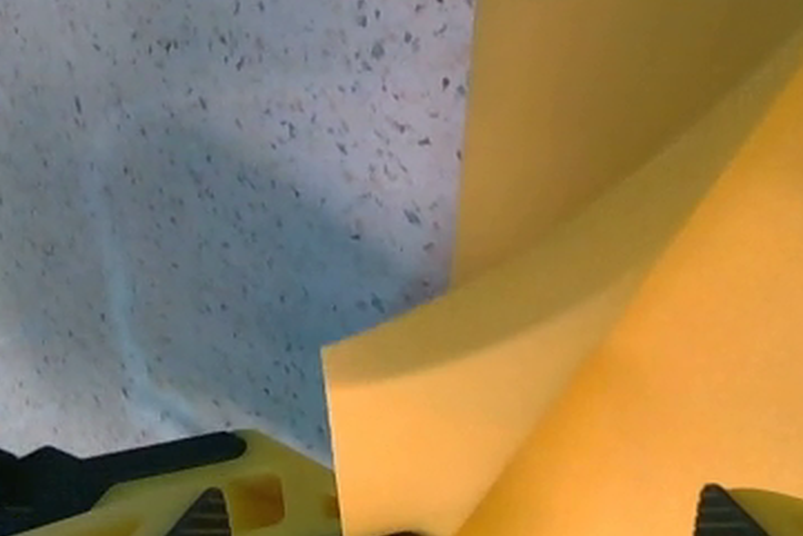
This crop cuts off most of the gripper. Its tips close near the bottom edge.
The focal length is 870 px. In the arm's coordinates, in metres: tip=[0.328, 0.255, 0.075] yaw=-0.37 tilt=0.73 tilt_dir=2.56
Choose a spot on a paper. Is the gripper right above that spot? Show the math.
Paper: pixel (799, 321)
Spot straight below the gripper: (725, 327)
Offset right in the picture ≈ 0.011 m
Offset up in the picture ≈ 0.004 m
Picture right, in the arm's axes = (cos(yaw), sin(yaw)) = (cos(-0.37), sin(-0.37)) = (0.932, -0.362)
Picture up, in the arm's axes = (-sin(yaw), cos(yaw)) = (0.362, 0.932)
Move = offset right * picture right + offset up * picture up = 0.011 * (0.932, -0.362) + 0.004 * (0.362, 0.932) = (0.012, 0.000) m
Target = tip + move = (0.328, 0.255) + (0.012, 0.000) = (0.340, 0.255) m
Distance to move = sqrt(0.012^2 + 0.000^2) = 0.012 m
Lined up (within 0.02 m)? 0.012 < 0.02, so yes
